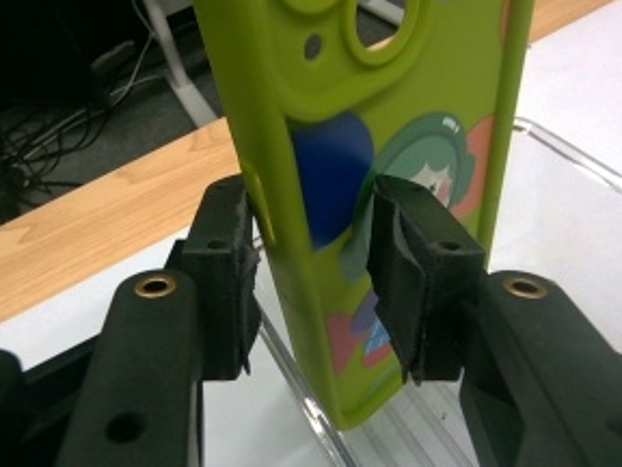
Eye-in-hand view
* **the spot at pixel (249,100) camera depth:** 8 centimetres
* **depth reading for the spot at pixel (50,427):** 6 centimetres
* **camera-nearest of the spot at pixel (1,85) and the spot at pixel (620,256):** the spot at pixel (620,256)
* **the spot at pixel (450,33) z-depth:** 10 centimetres
* **distant one of the spot at pixel (61,76), the spot at pixel (236,401):** the spot at pixel (61,76)
* **3D dist the spot at pixel (236,401) to the spot at pixel (61,76):** 155 centimetres
